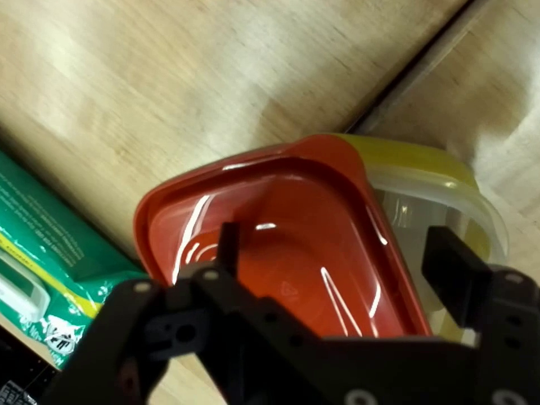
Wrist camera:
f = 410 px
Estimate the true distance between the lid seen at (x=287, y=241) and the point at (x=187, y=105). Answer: Approximately 12.7 centimeters.
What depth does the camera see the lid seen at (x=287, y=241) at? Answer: 15.2 centimeters, roughly.
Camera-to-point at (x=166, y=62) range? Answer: About 23.3 centimeters.
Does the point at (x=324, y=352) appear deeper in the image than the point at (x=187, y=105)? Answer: No.
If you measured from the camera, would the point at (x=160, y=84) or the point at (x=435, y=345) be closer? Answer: The point at (x=435, y=345) sits closer.
